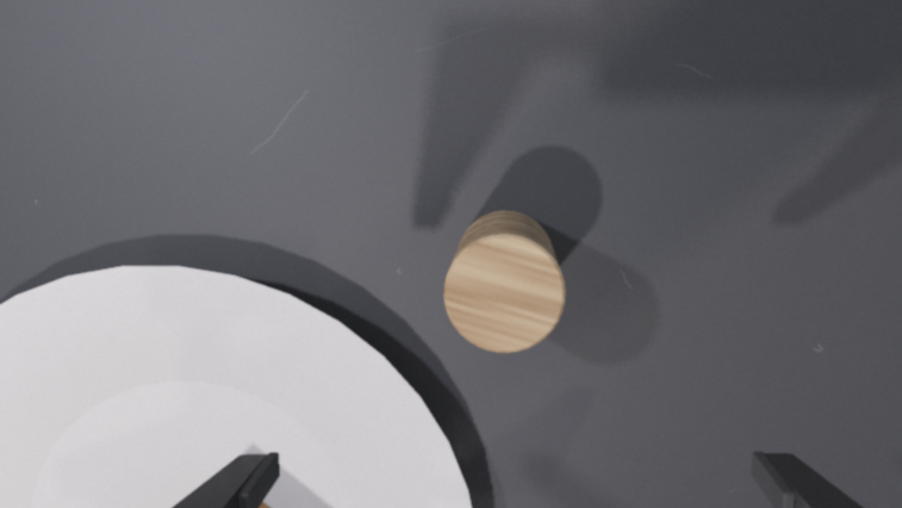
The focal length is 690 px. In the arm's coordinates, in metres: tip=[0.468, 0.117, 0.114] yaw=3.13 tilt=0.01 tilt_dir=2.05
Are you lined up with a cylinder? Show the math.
Cylinder: pixel (504, 284)
Going straight down, the gripper lands at: (512, 328)
Offset right in the image ≈ -0.002 m
Offset up in the image ≈ 0.031 m
Image right, in the arm's axes = (cos(yaw), sin(yaw)) = (cos(3.13), sin(3.13)) = (-1.000, 0.012)
Image up, in the arm's axes = (-sin(yaw), cos(yaw)) = (-0.012, -1.000)
Move = offset right × image right + offset up × image up = -0.002 × (-1.000, 0.012) + 0.031 × (-0.012, -1.000) = (0.002, -0.031) m
New position = tip + move = (0.468, 0.117) + (0.002, -0.031) = (0.470, 0.086) m
Distance to move = √(0.002² + (-0.031)²) = 0.031 m
Lined up (within 0.02 m)? 0.031 ≥ 0.02, so no
